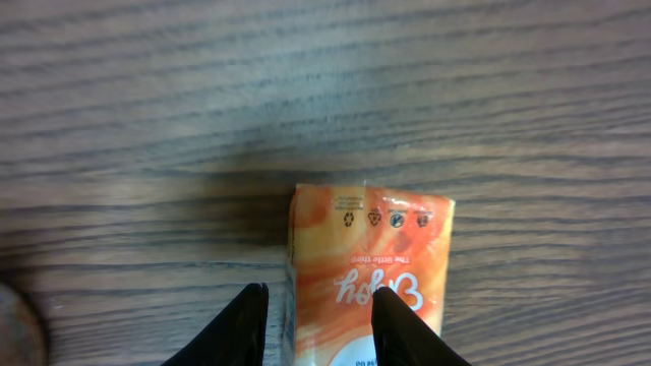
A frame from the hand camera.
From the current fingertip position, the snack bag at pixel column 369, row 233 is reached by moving 0.6 inches to the right, 0.5 inches up and 0.6 inches forward.
